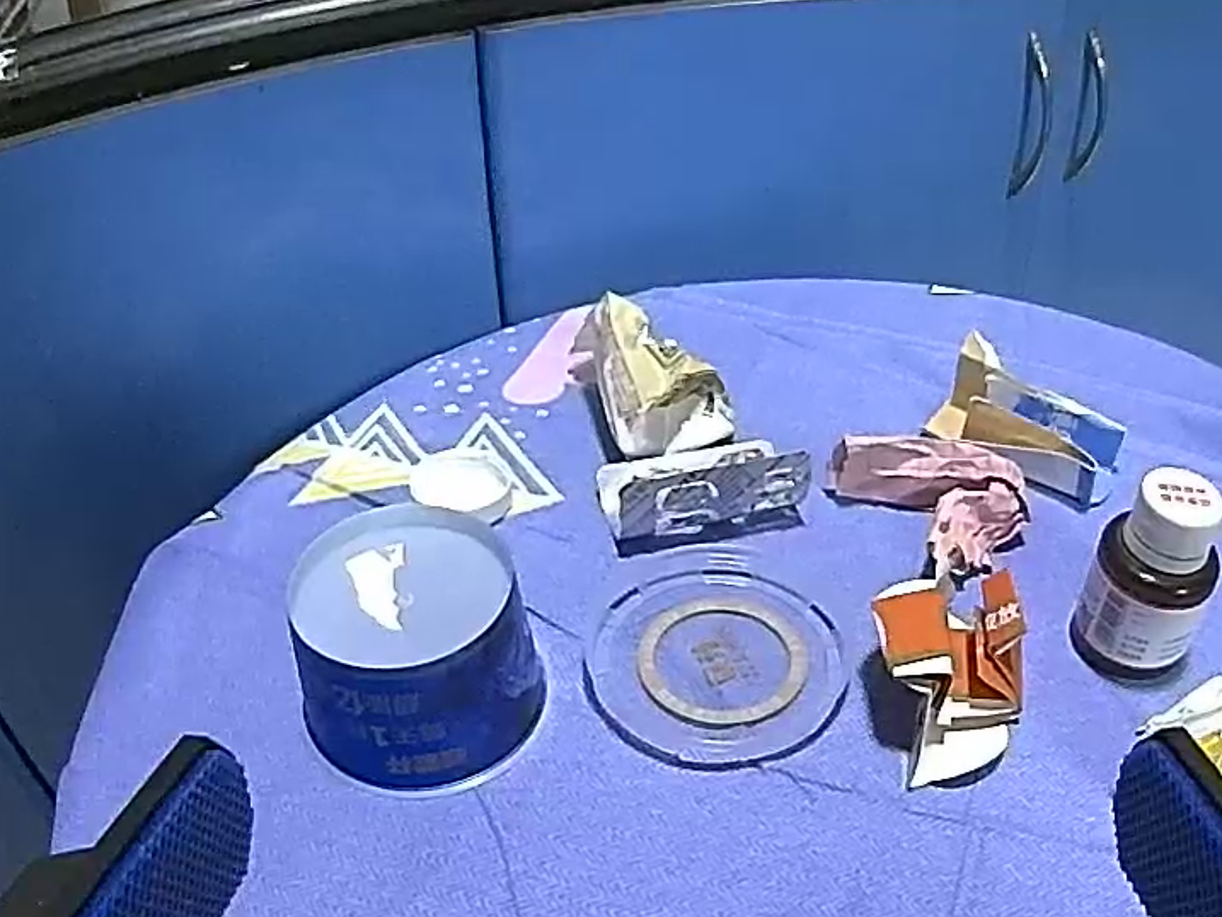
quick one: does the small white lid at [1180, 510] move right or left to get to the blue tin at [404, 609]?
left

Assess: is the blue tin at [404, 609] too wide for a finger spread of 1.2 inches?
Yep.

